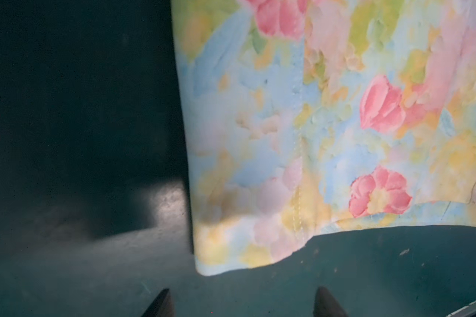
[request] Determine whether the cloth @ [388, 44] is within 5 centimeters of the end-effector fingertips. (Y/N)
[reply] N.
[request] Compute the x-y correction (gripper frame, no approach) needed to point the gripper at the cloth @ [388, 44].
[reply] 7.0 centimeters to the right, then 7.2 centimeters up.
